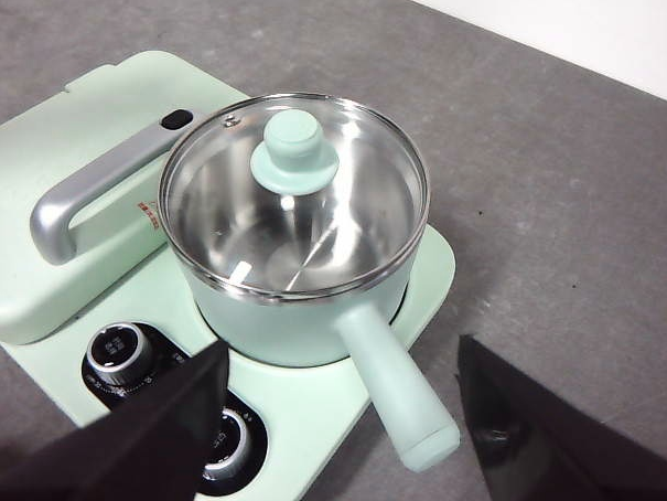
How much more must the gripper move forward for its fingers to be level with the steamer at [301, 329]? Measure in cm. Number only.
13.0
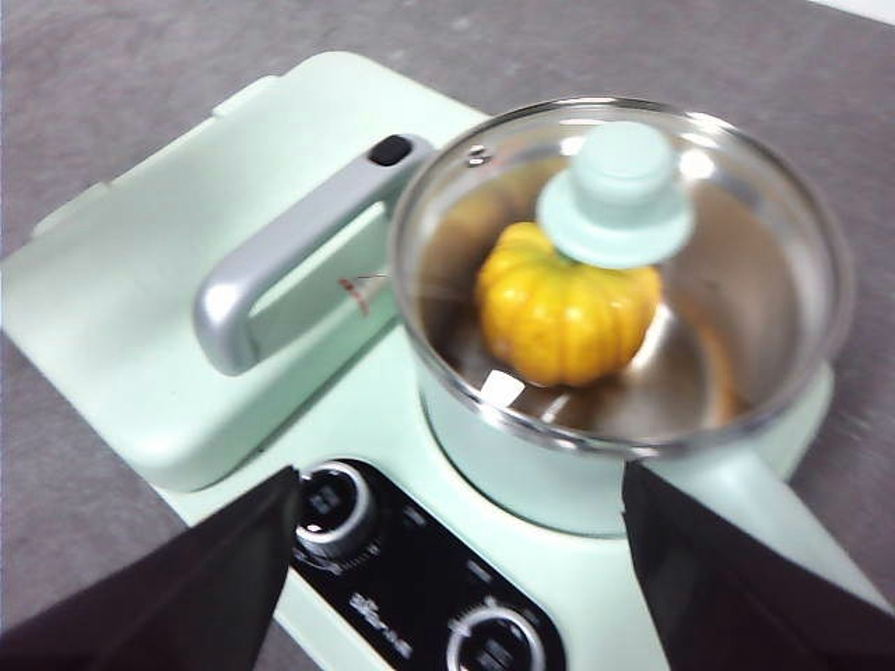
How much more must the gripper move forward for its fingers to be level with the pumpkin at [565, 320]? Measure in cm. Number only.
14.0
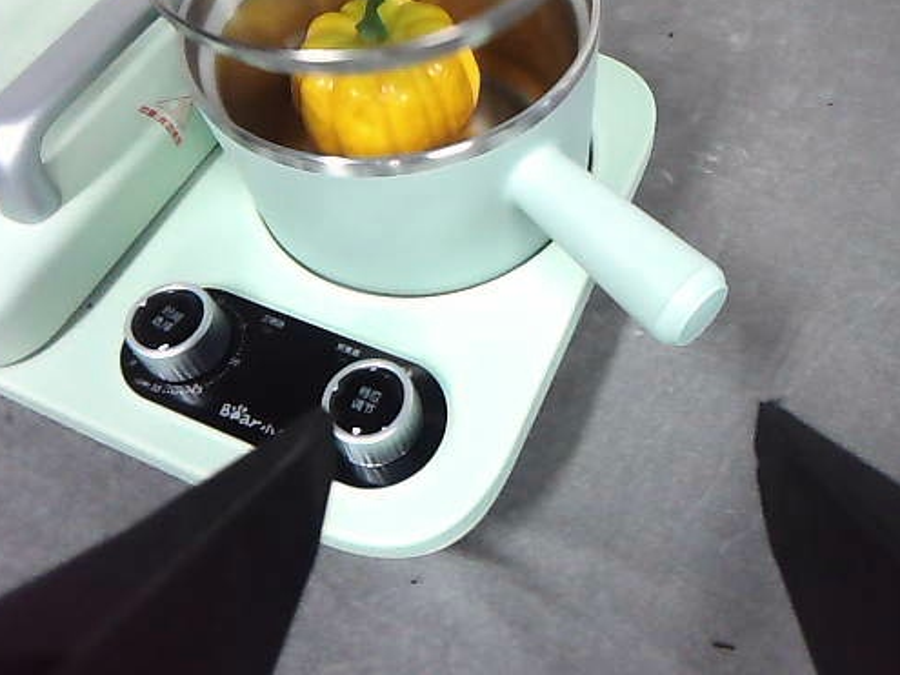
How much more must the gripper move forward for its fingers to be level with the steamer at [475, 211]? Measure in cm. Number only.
17.6
